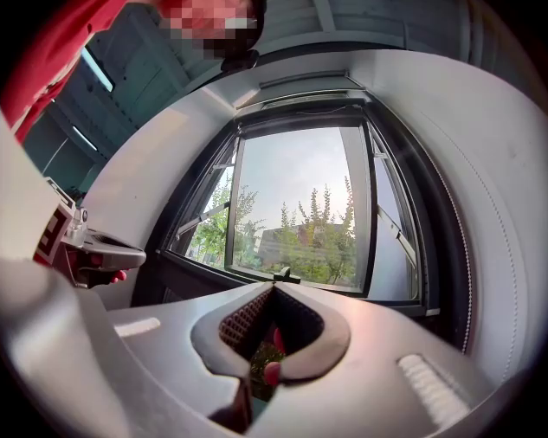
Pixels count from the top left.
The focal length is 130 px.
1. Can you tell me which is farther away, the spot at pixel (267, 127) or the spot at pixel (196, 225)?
spot at pixel (267, 127)
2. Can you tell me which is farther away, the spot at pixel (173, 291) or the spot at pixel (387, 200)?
spot at pixel (387, 200)
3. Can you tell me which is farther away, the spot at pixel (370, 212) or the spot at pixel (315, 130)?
spot at pixel (315, 130)
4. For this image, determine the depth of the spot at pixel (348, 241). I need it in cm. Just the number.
51
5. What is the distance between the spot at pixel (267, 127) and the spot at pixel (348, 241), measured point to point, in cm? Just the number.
70
